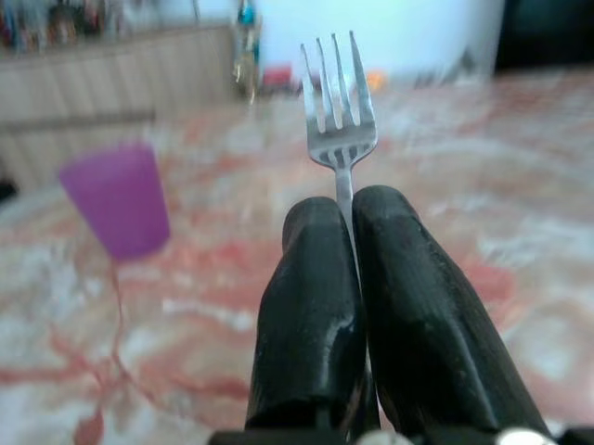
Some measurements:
### what is distance of the silver fork at pixel x=342, y=142 to the camera
Measure in m. Return JSON.
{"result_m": 0.124}

### What's the camera's distance to the point at x=75, y=240? Measure in m. Return JSON.
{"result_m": 0.358}

### Which of these is closer to the viewer: the point at x=141, y=308 or the point at x=169, y=69? Return JSON.
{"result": "point at x=141, y=308"}

### What distance is the point at x=56, y=132 from the camera at? Measure in m. Return JSON.
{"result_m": 0.860}

### From the camera, how far is the point at x=207, y=333? Measure in m. Return JSON.
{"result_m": 0.233}

### From where this photo was taken, how far away is the point at x=28, y=349? Measure in m. Return JSON.
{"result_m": 0.241}

### Give me the direct distance from the point at x=105, y=293 to the silver fork at pixel x=342, y=142. Measure in m. Return JSON.
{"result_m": 0.238}

### From this vantage point, how far off is the point at x=105, y=293? Measure in m. Return JSON.
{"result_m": 0.281}

